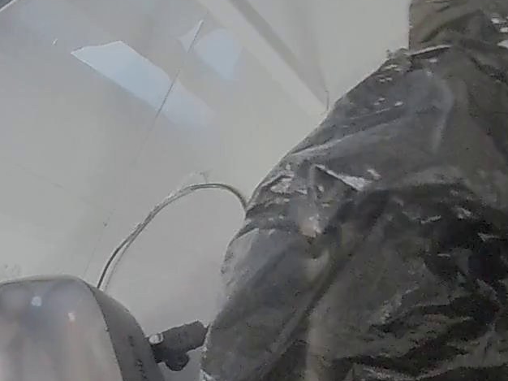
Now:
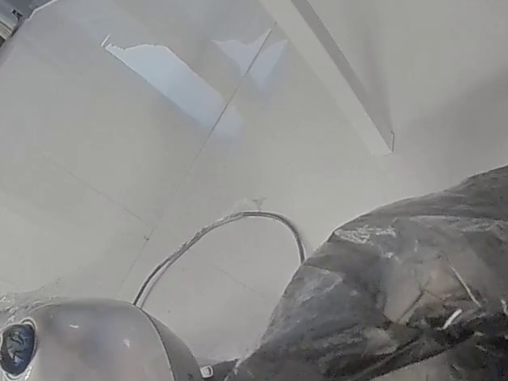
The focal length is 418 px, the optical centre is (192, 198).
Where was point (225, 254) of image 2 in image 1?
[178, 229]
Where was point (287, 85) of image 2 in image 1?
[227, 60]
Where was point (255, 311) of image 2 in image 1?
[209, 280]
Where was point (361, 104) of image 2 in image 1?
[287, 64]
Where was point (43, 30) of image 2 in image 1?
out of view
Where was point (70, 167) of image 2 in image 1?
[30, 167]
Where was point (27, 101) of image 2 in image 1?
out of view
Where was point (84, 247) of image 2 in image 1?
[48, 242]
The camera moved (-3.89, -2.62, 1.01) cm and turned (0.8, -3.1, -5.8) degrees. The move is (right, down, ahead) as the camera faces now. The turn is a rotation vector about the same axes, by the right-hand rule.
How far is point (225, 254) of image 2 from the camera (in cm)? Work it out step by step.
In image 1: (178, 229)
Lens distortion: small
With the camera's turn undone = (178, 229) rotated by (-0.8, 3.1, 5.8) degrees = (197, 234)
Parallax in x = 197 - 225 = -28 px
Pixels from centre = 197 - 192 = 5 px
Depth = (focal length × move right - pixels from centre × move ahead) / parallax = (418 × (-3.89) - 5 × 1.01) / (-28) = (-1626.02 - 5.05) / (-28) = -1631.07 / (-28) = 58.3 cm
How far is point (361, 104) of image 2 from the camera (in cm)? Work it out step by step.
In image 1: (287, 64)
Lens distortion: too large to triangulate
Depth ≈ 42.0 cm
